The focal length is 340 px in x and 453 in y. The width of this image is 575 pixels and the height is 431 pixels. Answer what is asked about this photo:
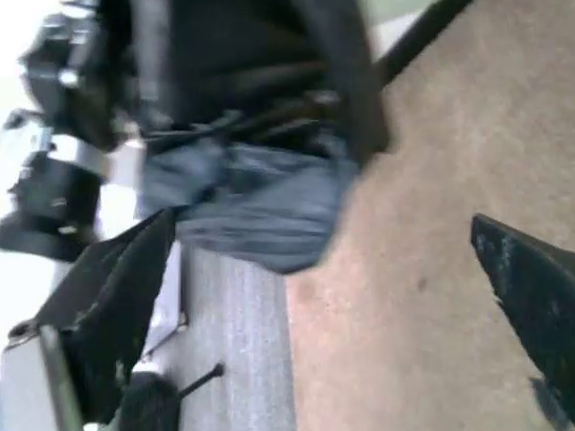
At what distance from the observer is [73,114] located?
0.208 metres

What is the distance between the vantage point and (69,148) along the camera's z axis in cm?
21.5

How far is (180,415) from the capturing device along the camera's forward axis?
122.6 centimetres

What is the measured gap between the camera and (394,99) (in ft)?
2.190

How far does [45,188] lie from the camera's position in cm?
20.8

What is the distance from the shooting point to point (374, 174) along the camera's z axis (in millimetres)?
680
